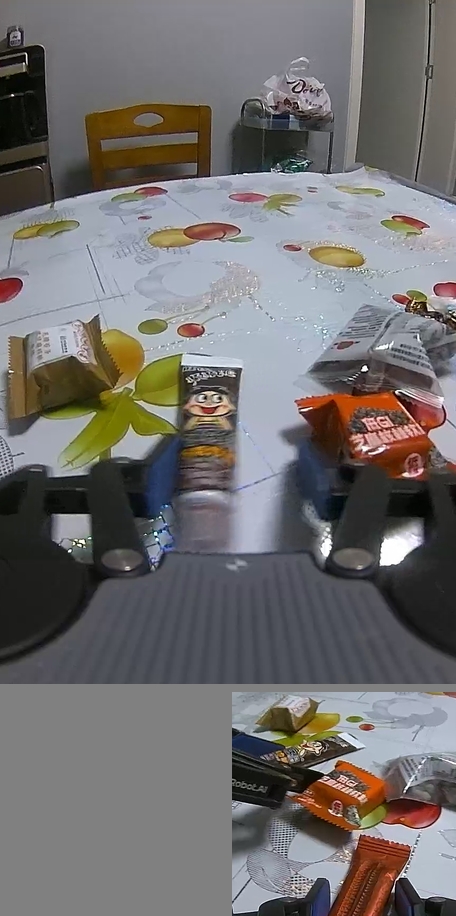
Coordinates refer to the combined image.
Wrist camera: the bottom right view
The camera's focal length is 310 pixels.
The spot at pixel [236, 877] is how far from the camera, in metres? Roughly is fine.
Around 0.18 metres
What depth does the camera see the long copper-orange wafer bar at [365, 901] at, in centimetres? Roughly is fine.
Around 14 centimetres
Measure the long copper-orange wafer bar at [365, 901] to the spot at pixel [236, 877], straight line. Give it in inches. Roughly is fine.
Around 4 inches
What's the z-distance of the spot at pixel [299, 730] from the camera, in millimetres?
Around 336 millimetres
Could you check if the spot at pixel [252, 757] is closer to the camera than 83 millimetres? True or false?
False
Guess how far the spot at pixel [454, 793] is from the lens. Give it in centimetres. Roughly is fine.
Around 22 centimetres
